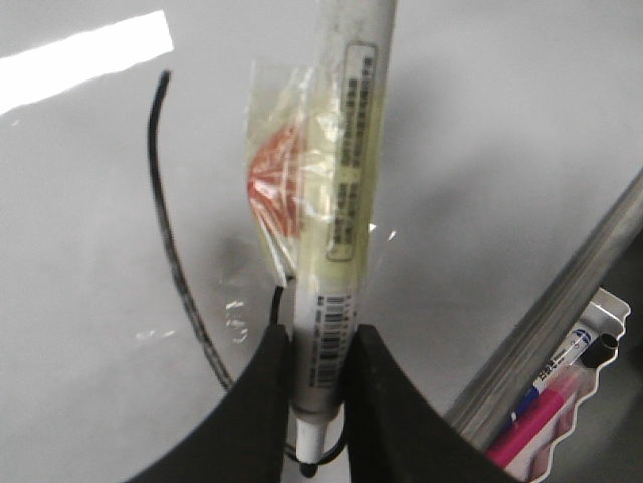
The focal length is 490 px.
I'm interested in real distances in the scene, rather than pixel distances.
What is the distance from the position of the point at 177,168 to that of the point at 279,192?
0.054 metres

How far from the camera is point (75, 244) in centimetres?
13.1

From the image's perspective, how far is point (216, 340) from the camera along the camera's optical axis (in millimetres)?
143

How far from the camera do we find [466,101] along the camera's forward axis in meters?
0.218

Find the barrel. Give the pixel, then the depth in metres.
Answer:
(327, 322), 0.106 metres

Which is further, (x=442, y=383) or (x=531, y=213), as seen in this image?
(x=531, y=213)

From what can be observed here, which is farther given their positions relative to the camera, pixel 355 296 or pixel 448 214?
pixel 448 214

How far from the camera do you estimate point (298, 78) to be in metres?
0.111

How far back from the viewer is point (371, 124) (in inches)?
3.70

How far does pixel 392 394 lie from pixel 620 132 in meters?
0.274

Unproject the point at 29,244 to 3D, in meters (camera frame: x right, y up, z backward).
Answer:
(-0.073, -0.006, -0.126)

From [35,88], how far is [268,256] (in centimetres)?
8.0

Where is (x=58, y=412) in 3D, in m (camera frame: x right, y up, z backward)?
(-0.063, -0.046, -0.120)

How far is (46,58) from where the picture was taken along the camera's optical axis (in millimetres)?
137

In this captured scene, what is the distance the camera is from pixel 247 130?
0.114 meters

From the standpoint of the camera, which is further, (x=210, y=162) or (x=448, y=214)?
(x=448, y=214)

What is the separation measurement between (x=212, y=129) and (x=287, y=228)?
6.4 centimetres

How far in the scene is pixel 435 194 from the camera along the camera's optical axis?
0.197 meters

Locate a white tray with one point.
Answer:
(568, 404)
